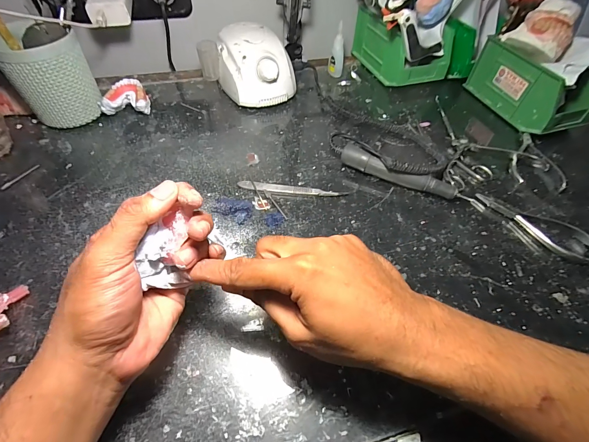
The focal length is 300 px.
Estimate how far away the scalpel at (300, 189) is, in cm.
37.9
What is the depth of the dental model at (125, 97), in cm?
45.7
